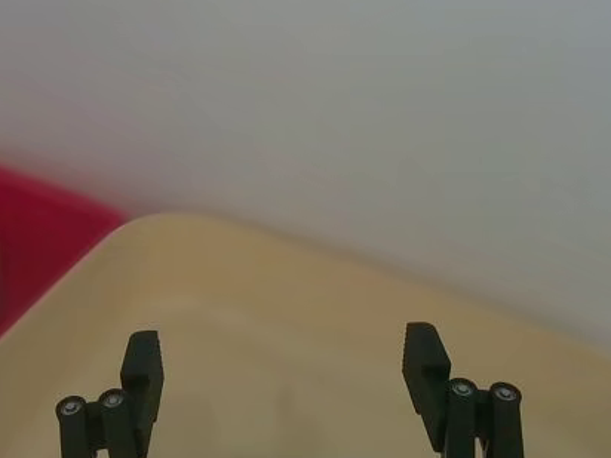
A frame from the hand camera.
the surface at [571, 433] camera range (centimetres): 38.9
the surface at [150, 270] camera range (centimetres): 41.3
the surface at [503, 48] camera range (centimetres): 32.6
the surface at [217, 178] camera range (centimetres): 42.7
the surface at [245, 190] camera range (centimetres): 42.6
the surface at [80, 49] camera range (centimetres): 39.5
